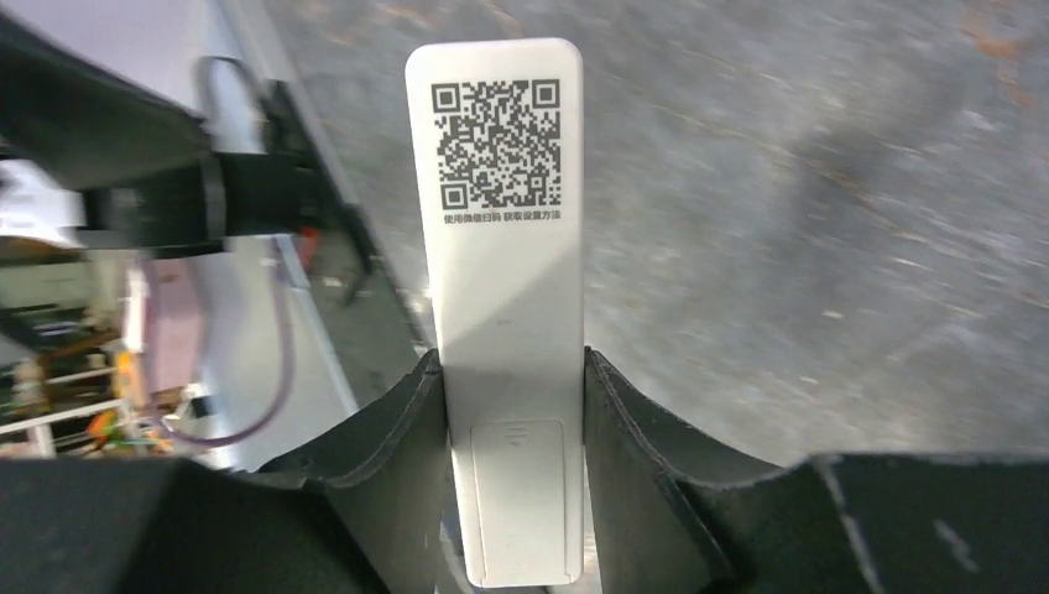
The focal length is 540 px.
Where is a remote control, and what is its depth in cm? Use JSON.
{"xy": [507, 285], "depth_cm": 12.3}
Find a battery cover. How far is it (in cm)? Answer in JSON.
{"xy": [520, 489], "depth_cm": 14.6}
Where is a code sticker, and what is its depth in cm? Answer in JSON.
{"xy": [495, 144], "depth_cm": 11.1}
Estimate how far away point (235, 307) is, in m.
0.608
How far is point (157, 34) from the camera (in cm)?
57.6
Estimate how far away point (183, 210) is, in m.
0.338
